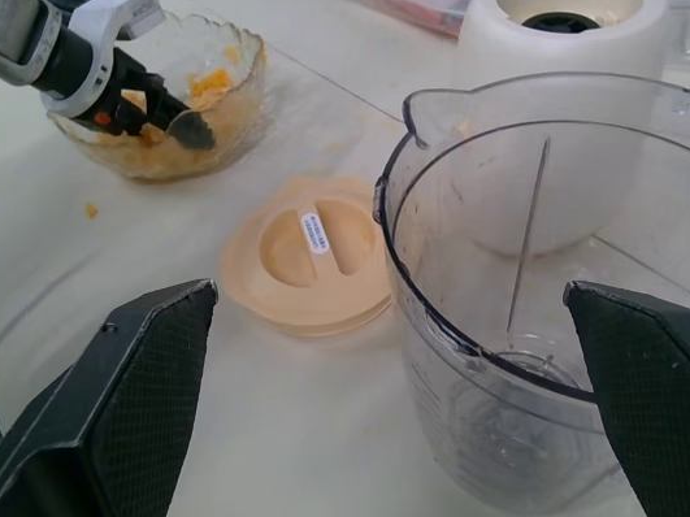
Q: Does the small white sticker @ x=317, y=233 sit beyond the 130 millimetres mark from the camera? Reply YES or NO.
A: YES
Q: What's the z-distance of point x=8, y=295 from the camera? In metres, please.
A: 0.359
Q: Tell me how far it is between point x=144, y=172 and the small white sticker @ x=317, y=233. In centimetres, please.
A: 16.8
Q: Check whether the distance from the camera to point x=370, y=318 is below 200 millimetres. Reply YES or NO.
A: NO
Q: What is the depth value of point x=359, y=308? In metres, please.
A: 0.290
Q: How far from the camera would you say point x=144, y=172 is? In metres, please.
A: 0.395
